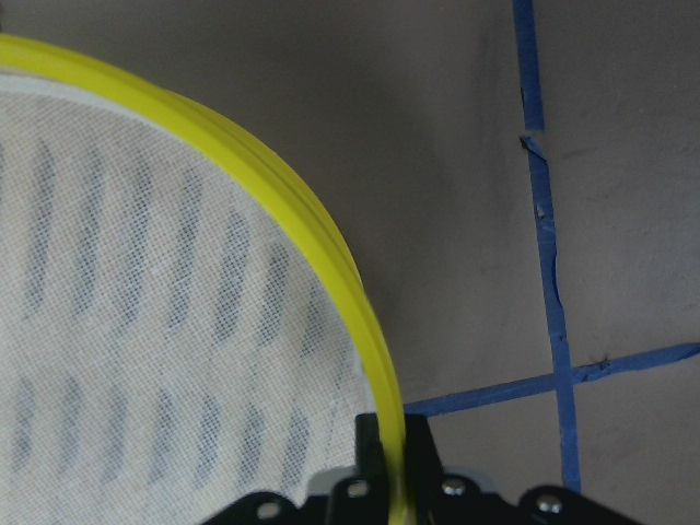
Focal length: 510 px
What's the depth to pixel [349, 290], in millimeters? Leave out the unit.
133
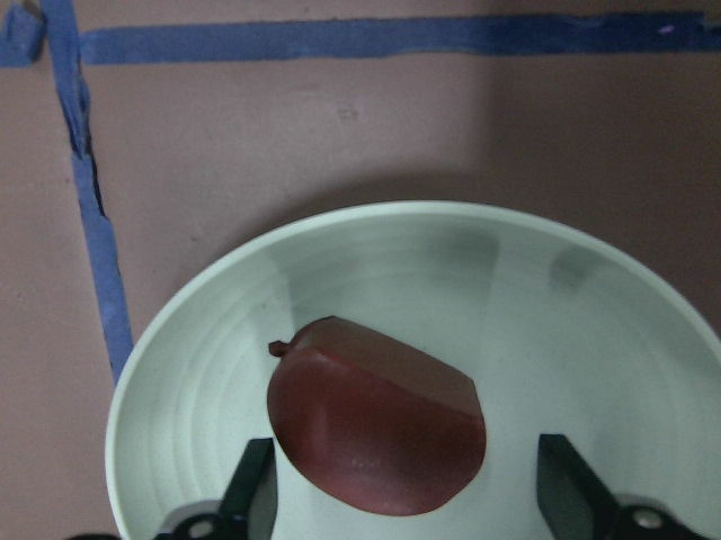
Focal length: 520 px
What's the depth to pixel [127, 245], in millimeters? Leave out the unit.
170
